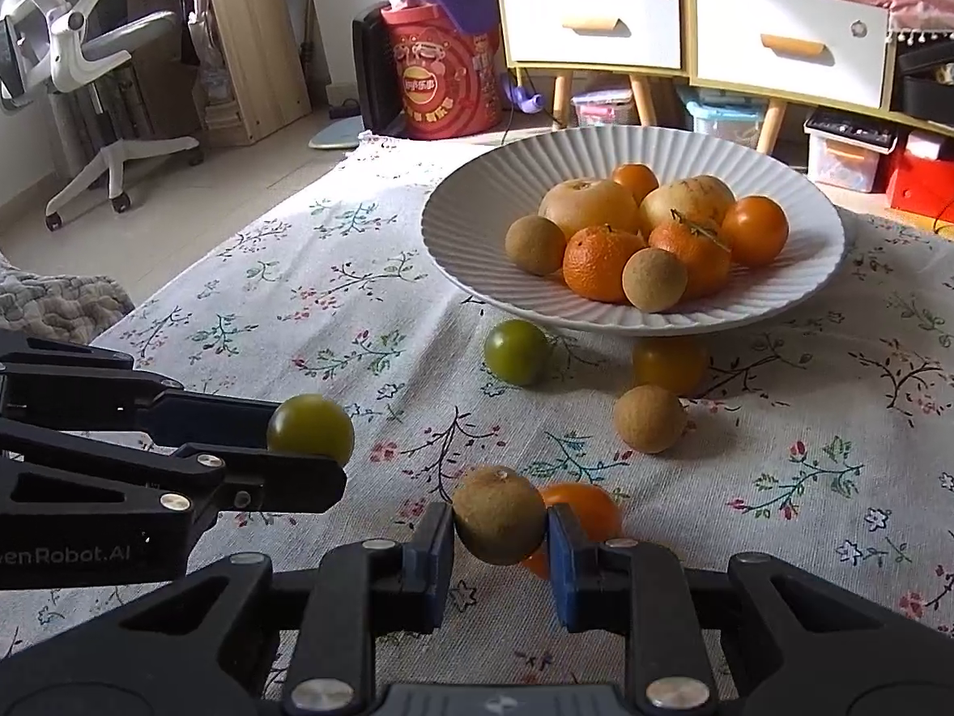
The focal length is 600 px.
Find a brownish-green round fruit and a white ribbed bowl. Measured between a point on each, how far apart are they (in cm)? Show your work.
Brownish-green round fruit: at (533, 243), depth ≈ 25.9 cm
White ribbed bowl: at (470, 214), depth ≈ 29.7 cm
Difference in the image plane ≈ 3.8 cm
Depth difference = 29.7 - 25.9 = 3.8 cm
Straight-line distance = sqrt(difference in the image plane^2 + depth difference^2) = sqrt(3.8^2 + 3.8^2) = 5.4 cm
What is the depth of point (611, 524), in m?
0.170
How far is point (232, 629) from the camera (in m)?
0.067
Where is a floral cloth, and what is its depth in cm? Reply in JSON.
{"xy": [933, 436], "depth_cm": 19.1}
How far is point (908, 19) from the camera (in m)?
0.690
